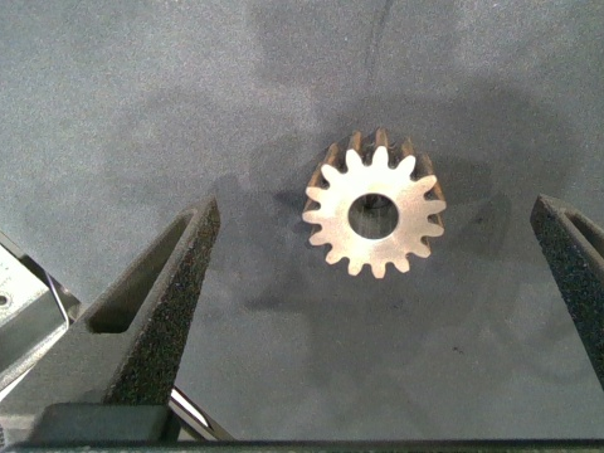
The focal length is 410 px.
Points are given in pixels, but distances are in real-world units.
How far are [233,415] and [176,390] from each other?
0.030 meters

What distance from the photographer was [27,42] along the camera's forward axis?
0.466 ft

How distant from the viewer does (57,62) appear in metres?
0.143

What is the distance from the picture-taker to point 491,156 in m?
0.130

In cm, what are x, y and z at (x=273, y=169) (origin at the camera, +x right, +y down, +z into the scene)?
(-1.0, -2.0, 14.6)

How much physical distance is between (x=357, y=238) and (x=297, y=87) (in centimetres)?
5.3

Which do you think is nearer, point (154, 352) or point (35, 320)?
point (154, 352)

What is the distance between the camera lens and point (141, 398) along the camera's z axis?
7.9 centimetres

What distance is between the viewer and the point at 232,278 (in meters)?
0.169

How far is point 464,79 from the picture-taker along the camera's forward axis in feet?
0.401

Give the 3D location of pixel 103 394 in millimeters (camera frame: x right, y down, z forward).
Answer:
(-31, 27, 68)

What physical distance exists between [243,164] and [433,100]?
68 mm

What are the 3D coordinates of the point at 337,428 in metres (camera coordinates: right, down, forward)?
(0.018, 0.098, 0.196)

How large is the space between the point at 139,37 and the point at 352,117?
73 millimetres

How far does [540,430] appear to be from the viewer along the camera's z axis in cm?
17.7

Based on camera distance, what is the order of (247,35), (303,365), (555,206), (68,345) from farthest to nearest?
(303,365) > (247,35) > (555,206) > (68,345)

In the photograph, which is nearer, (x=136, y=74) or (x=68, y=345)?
(x=68, y=345)

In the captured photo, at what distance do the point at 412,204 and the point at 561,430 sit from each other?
5.71 inches

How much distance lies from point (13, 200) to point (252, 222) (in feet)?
0.314

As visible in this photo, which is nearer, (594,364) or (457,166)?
(594,364)

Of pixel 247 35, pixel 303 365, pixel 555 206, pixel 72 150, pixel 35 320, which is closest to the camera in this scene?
pixel 555 206

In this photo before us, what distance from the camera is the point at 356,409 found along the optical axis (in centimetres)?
18.9

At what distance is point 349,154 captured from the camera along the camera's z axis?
0.113 metres
